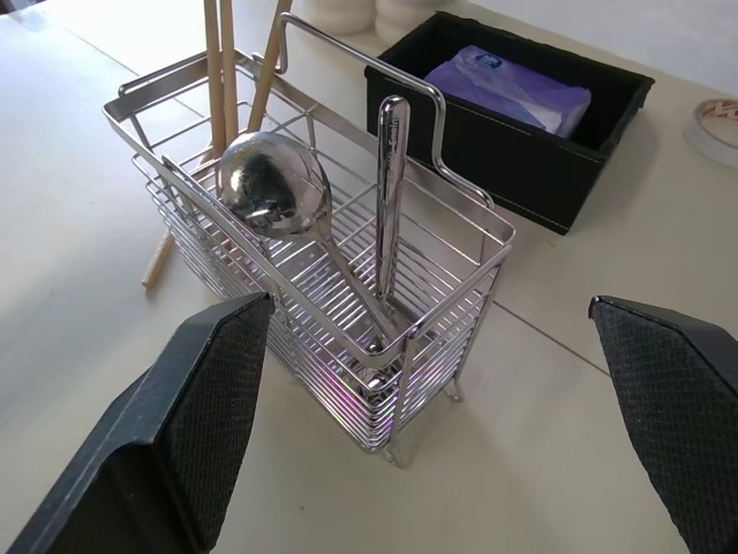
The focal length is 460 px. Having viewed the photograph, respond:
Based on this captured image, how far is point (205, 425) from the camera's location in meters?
0.067

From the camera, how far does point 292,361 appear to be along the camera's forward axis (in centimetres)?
27.5

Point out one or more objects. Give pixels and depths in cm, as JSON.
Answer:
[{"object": "metal spoon", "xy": [273, 184], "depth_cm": 18.2}]

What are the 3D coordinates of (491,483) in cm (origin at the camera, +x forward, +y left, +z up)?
(25.5, -7.1, -11.6)

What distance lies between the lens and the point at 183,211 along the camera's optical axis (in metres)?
0.233

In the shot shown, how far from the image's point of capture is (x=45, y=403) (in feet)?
0.912

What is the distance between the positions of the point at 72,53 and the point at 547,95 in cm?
53.6

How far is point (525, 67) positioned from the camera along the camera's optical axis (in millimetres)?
415

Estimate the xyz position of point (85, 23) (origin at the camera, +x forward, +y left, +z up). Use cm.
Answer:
(57.6, 35.8, 32.4)

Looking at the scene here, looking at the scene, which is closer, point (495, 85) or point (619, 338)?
point (619, 338)

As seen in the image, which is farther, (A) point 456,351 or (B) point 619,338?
(A) point 456,351

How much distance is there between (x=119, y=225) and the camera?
0.367 meters

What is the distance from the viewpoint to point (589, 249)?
354 mm

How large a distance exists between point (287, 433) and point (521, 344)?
6.39 inches

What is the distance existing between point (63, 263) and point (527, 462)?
35.4 cm

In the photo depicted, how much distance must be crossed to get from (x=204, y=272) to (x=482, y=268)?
216 millimetres

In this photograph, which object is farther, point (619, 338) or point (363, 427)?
point (363, 427)

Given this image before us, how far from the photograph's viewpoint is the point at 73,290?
0.329 meters
